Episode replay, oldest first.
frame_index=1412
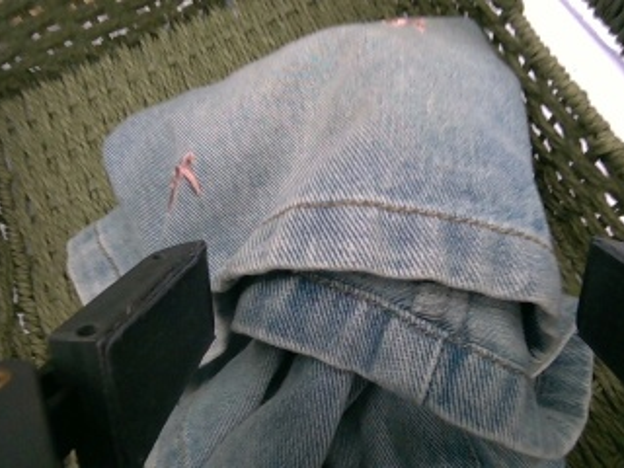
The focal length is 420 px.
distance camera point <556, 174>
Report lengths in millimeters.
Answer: Close to 193 mm.
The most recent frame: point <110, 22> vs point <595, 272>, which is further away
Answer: Farther: point <110, 22>
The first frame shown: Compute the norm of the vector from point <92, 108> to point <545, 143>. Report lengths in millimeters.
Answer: It comes to 265 mm.
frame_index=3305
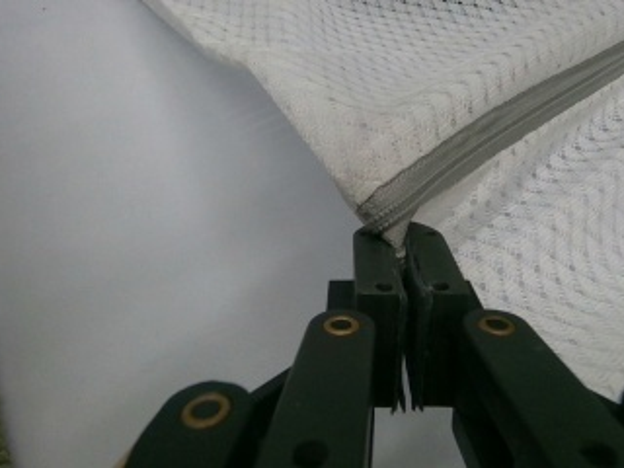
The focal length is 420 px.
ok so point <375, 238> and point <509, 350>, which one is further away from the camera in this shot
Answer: It's point <375, 238>.
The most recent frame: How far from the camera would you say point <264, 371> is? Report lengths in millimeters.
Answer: Around 159 mm.
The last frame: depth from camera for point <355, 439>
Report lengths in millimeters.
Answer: About 49 mm.
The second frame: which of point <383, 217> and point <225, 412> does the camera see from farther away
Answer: point <383, 217>
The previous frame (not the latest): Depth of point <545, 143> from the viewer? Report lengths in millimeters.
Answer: That's 194 mm.
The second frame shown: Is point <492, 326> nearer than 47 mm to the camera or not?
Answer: No
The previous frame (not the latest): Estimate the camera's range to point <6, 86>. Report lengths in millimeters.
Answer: Approximately 290 mm.
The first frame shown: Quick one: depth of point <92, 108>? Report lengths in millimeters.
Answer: Roughly 278 mm from the viewpoint.
